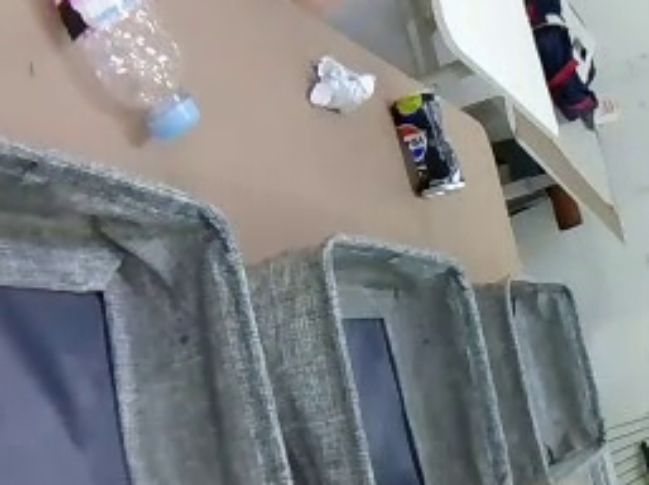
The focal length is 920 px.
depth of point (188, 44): 67.8 cm
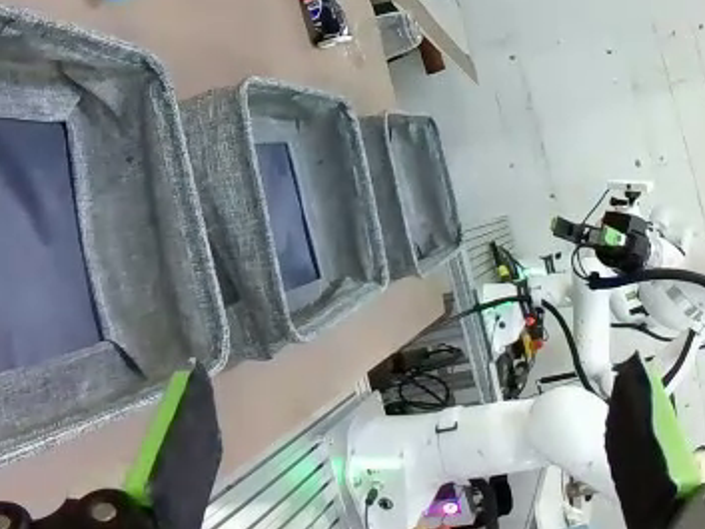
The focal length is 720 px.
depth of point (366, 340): 91.3 cm
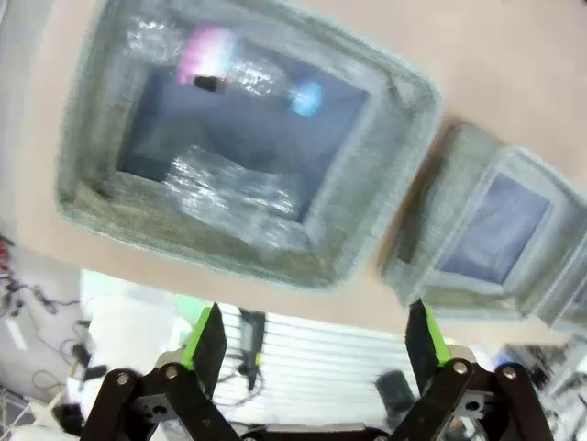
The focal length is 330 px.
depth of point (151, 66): 26.2 cm
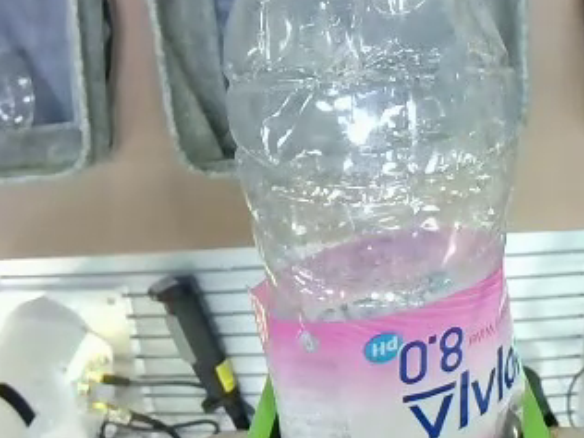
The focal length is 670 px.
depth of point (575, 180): 59.1 cm
